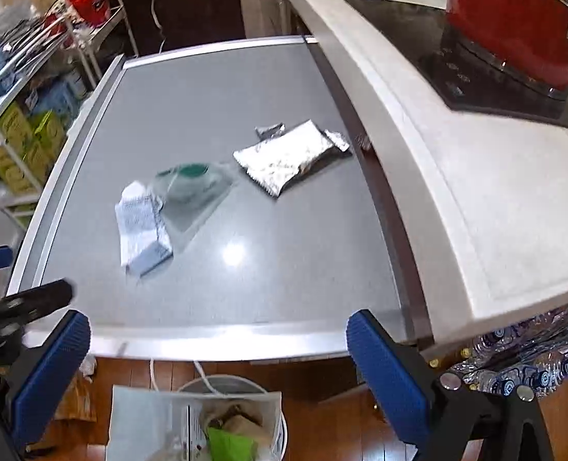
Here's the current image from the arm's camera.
[INFO] the point at (400,402) z distance from camera: 0.075 m.
[INFO] the grey table at (235,293) distance from the green wrapper at (230,448): 0.420 m.
[INFO] depth to the green wrapper at (230,448): 0.485 m.
[INFO] distance camera to the silver foil pouch at (289,156): 0.324 m.
[INFO] farther item, the grey table at (235,293) vs the point at (10,342): The grey table at (235,293).
[INFO] closest to lens, the folded white printed paper at (142,236) or the point at (46,458): The folded white printed paper at (142,236).
[INFO] range the point at (400,402) to the point at (352,96): 0.263 m.
